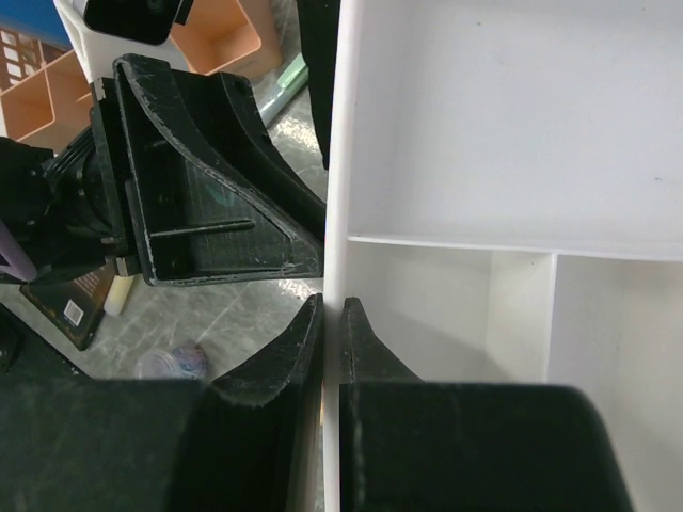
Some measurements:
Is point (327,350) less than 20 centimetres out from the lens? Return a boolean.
True
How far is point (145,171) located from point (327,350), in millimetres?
Just about 123 millimetres.
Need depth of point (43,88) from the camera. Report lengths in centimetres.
Its depth is about 48.8 centimetres.
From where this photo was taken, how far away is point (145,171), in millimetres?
That's 182 millimetres.
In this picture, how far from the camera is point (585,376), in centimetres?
Depth: 16.3 centimetres.
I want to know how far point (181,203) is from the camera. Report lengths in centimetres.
19.2 centimetres from the camera.
